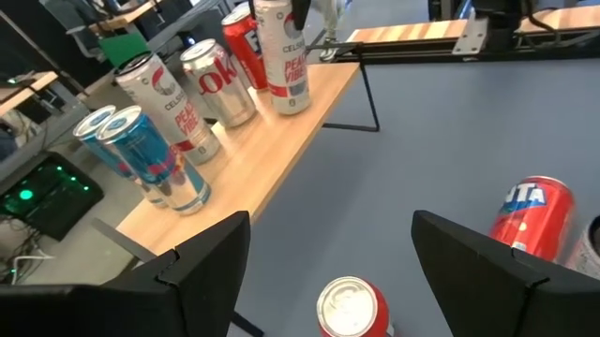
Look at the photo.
Prompt: Suppose the silver can located at (209, 68) were carried across to the other side of the gripper. Would the gripper then be to the left of it, as the camera sees it?
Response: Yes.

Prompt: To tow the tall can located at (532, 225) farther from the small pale can located at (84, 131), which way should the robot drag it, left or right?
Response: Right.

Prompt: If a divider is placed between the small pale can located at (84, 131) and the tall can located at (532, 225), on which side of it in the image does the small pale can located at (84, 131) end up, right or left?
Response: Left.

Prompt: In pixel coordinates where y counts downward from the top row, which of the small pale can located at (84, 131) or the tall can located at (532, 225) has the smaller y value?
Response: The small pale can.

Prompt: Turn the image a quarter turn anticlockwise: which of the small pale can located at (84, 131) or the silver can located at (209, 68) is then nearer the right-hand edge?
Response: The small pale can.

Prompt: From the camera's view, which side of the gripper is the silver can located at (209, 68) not on, left or right?
Response: Right.

